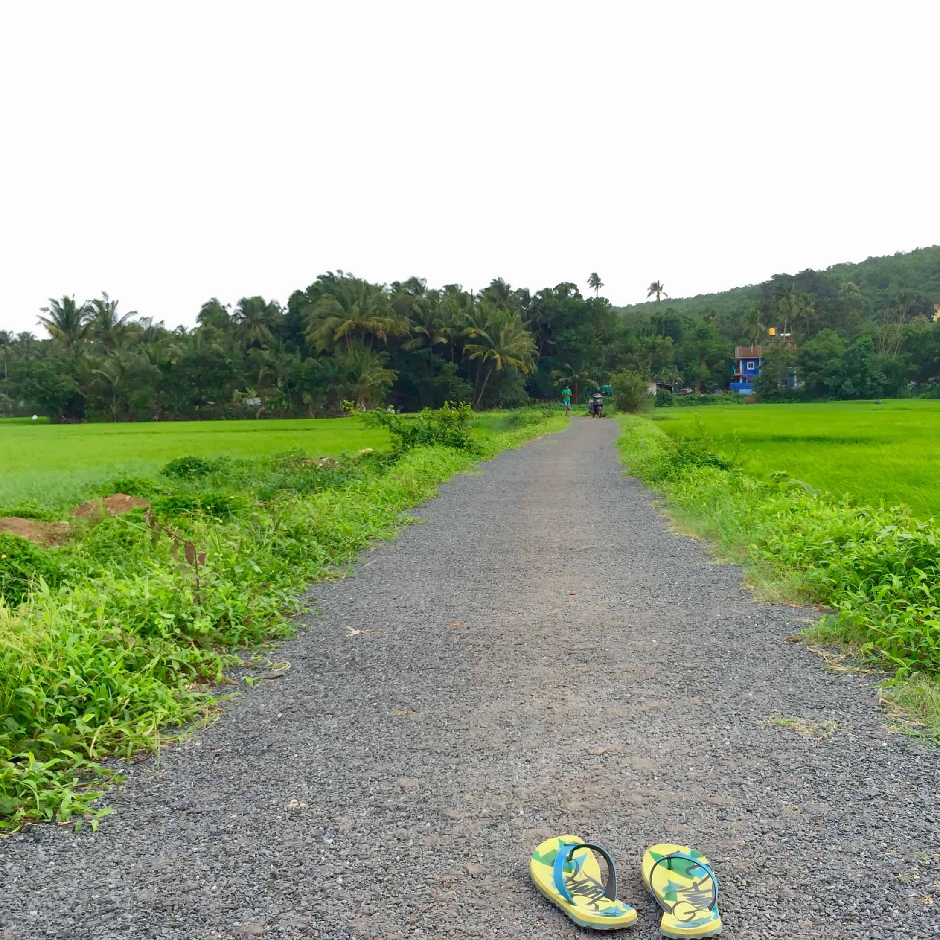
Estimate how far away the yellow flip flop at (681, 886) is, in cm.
221.1
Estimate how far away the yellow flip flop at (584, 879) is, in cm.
225.6
